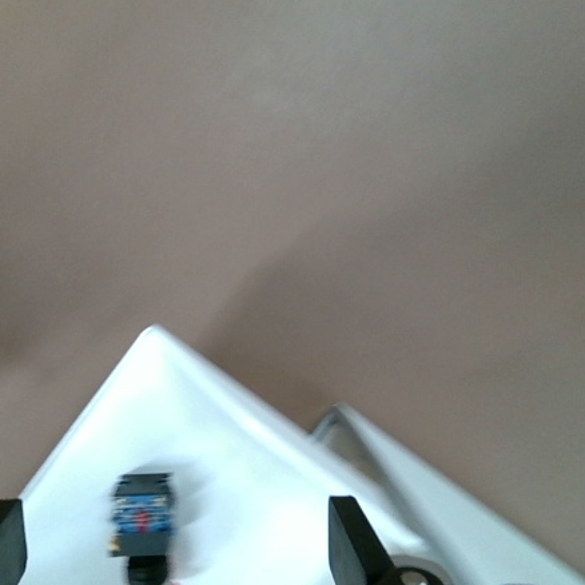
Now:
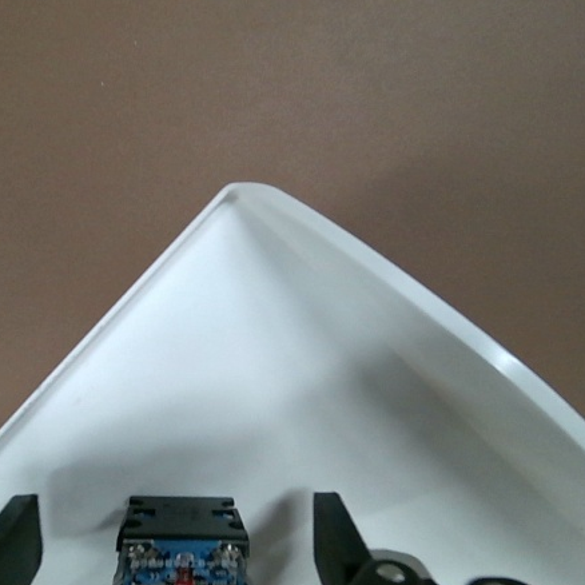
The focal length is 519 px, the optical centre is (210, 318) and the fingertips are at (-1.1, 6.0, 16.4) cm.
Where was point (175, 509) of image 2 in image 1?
[138, 481]
